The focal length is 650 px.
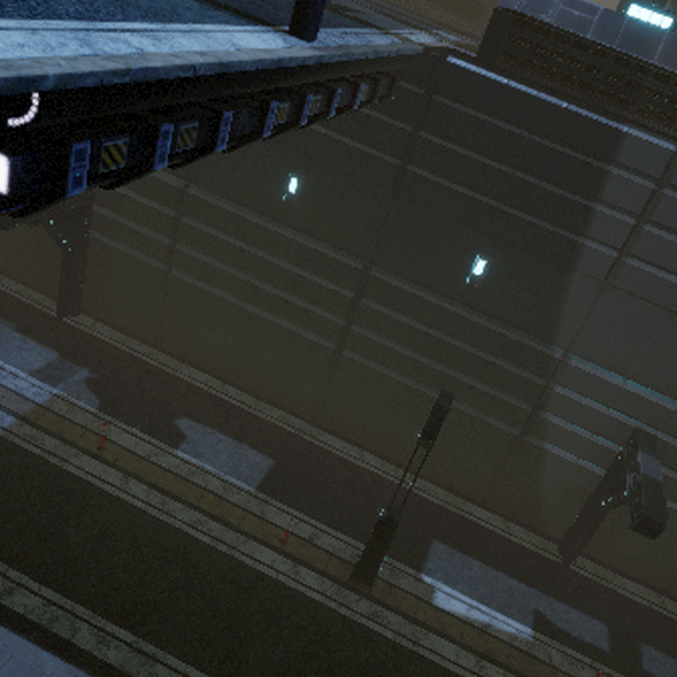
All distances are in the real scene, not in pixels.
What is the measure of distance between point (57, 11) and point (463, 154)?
11.5m

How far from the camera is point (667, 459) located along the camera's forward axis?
17.3 m

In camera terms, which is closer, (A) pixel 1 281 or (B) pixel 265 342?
(B) pixel 265 342

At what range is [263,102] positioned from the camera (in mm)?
9334

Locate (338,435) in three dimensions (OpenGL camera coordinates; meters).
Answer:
(0.08, -3.10, -21.25)

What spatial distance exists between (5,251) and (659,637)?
78.6 ft

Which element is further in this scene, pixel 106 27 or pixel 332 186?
pixel 332 186

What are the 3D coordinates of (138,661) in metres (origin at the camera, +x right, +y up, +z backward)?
(-3.98, -6.50, -13.79)

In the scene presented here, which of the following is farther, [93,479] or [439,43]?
[93,479]

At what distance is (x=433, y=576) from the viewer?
17.5 m

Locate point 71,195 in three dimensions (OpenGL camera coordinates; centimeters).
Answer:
(-249, 137, -627)

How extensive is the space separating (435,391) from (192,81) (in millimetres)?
13734

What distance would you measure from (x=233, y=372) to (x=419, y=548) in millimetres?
8210

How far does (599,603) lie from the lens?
18334 millimetres

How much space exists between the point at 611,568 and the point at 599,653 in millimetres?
3335

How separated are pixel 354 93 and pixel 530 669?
14.1m

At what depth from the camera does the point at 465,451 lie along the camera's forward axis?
19783 mm

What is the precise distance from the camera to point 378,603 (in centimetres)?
1644

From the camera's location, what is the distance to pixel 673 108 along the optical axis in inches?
559

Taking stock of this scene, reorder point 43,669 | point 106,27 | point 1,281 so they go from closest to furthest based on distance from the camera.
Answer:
point 106,27
point 43,669
point 1,281

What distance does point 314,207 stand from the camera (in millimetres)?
18192

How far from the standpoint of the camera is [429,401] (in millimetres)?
19257

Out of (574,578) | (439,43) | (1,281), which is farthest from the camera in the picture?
(1,281)
